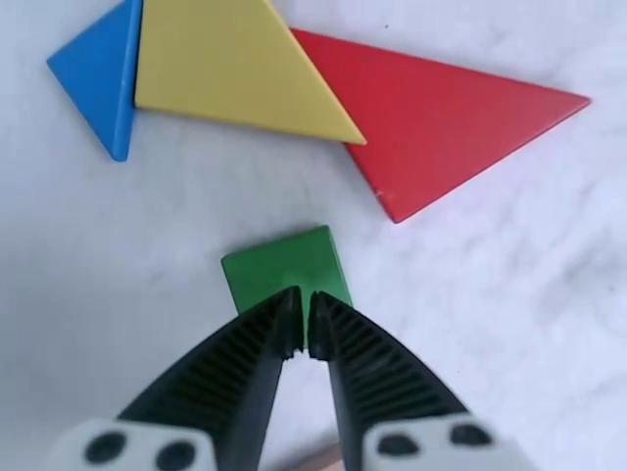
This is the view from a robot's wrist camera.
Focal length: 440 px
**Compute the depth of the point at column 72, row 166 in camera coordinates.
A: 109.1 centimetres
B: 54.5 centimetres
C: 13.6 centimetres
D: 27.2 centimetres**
C

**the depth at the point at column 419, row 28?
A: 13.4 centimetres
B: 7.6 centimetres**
A

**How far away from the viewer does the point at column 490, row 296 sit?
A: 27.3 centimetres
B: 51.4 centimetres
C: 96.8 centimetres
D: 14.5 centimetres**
D

